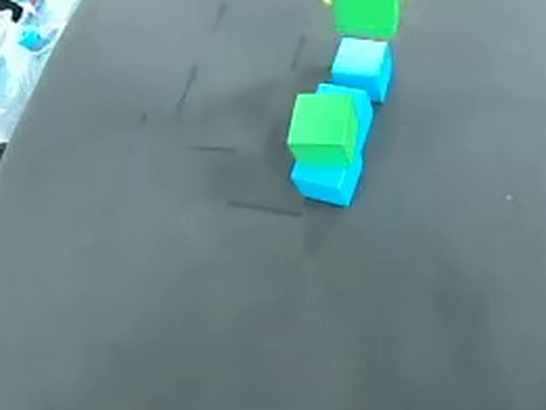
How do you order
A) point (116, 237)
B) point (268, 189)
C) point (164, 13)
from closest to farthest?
point (268, 189) < point (116, 237) < point (164, 13)

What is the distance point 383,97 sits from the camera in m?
0.275

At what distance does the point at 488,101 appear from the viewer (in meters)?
0.255

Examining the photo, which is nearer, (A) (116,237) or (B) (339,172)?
(B) (339,172)

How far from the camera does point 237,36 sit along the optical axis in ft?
1.116

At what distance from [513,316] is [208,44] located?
301 mm

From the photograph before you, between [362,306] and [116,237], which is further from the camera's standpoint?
[116,237]

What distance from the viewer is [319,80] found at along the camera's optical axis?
0.300 meters

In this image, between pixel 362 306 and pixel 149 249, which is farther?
pixel 149 249

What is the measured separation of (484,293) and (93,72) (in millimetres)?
380

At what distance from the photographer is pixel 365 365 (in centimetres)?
22.7

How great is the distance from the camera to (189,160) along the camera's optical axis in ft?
1.022

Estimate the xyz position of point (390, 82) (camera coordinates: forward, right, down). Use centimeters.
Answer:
(28.1, 7.6, -8.4)

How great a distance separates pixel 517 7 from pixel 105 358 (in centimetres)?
39.7

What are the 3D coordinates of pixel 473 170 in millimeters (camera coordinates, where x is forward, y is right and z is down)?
(244, 119, -23)

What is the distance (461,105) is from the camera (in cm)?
26.0

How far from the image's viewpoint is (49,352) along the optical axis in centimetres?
30.1

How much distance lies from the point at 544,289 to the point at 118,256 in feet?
0.921

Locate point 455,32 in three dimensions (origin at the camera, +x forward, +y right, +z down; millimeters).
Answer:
(281, 125, -128)

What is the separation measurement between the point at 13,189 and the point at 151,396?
0.820 feet

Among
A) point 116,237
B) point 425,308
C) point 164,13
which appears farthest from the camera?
point 164,13

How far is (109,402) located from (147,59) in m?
0.280

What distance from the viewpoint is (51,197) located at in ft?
1.149
